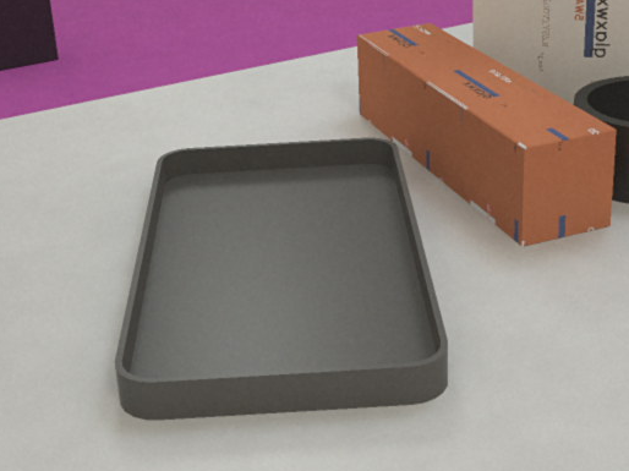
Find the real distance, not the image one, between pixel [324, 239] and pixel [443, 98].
about 11.7 centimeters
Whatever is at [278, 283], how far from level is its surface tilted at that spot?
about 0°
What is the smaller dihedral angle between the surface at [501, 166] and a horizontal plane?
about 90°
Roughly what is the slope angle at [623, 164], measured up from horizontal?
about 90°
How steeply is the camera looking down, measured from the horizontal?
about 27°
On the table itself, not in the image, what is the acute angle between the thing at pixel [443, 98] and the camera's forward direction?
about 20°
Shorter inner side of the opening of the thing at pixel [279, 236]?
about 14.3 centimeters
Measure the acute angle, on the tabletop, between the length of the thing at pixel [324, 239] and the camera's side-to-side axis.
about 88°
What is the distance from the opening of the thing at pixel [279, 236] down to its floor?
about 1.7 centimeters
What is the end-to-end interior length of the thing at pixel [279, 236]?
about 25.7 centimeters
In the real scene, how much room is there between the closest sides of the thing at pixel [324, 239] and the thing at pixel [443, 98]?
about 1.9 centimeters
